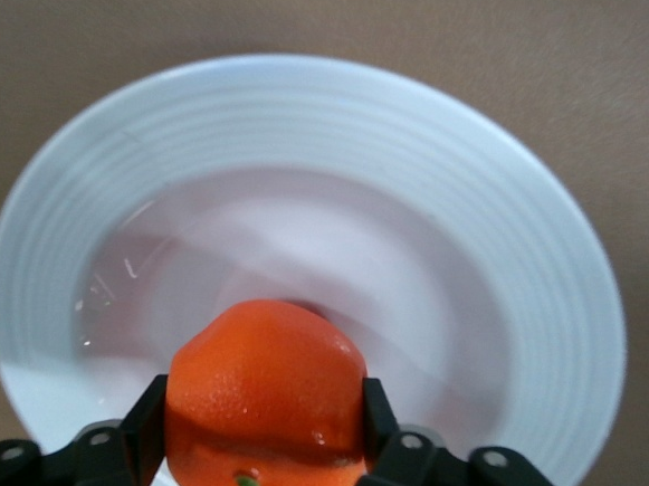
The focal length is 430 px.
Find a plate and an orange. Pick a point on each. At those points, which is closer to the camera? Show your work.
Plate: pixel (332, 186), depth ≈ 14.7 cm
Orange: pixel (265, 418), depth ≈ 12.5 cm
Comparison: 12.5 < 14.7
Closer: orange
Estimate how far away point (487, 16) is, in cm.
12.7
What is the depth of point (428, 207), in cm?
14.1
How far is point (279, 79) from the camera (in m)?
0.128
